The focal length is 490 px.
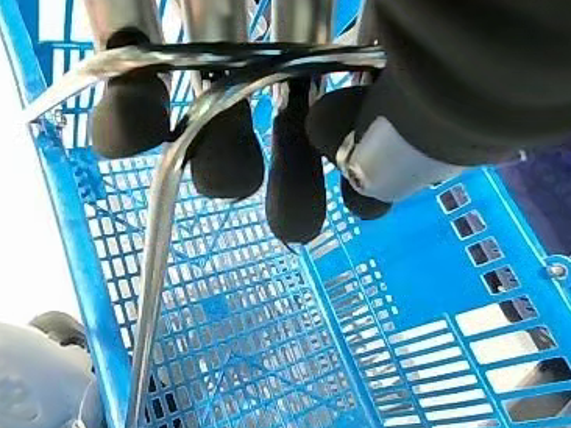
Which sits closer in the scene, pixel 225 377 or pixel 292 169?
pixel 292 169

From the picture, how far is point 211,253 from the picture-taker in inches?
18.14

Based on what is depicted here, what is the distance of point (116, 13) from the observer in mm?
115

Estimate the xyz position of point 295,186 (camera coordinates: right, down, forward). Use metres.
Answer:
(0.003, -0.008, 0.140)

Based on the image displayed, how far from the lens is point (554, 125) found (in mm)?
72

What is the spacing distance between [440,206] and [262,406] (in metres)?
0.23

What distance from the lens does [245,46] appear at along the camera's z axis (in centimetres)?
11.6

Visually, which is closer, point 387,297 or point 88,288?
point 88,288

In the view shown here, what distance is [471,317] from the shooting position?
0.40 meters

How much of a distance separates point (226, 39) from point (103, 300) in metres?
0.11

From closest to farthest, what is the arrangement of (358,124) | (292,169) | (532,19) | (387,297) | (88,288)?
(532,19) → (358,124) → (292,169) → (88,288) → (387,297)

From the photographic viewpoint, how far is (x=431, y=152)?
89 mm

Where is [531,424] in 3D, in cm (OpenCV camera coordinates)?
(16.2, 14.0, 35.7)

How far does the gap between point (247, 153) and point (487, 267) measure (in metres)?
0.28

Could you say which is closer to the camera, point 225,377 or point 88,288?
point 88,288

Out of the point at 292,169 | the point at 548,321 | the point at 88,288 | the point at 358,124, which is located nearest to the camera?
the point at 358,124

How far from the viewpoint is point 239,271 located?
469mm

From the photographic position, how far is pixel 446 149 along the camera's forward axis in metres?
0.09

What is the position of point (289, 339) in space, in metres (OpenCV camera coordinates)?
(0.002, 0.118, 0.466)

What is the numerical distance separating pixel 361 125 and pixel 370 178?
12 millimetres

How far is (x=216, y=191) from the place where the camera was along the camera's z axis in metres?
0.13

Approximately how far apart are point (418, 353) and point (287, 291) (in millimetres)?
127

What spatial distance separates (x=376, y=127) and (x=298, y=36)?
52mm
